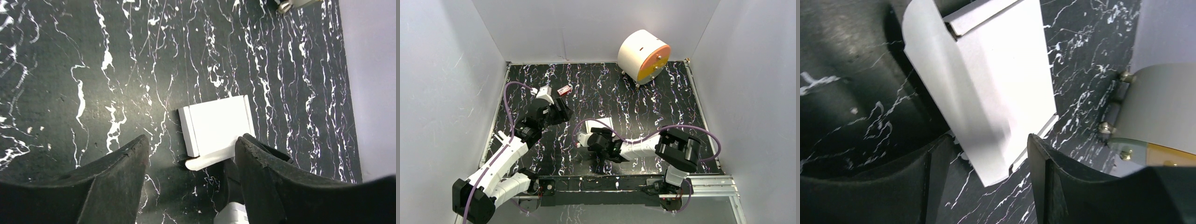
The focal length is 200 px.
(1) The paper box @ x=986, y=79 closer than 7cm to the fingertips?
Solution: Yep.
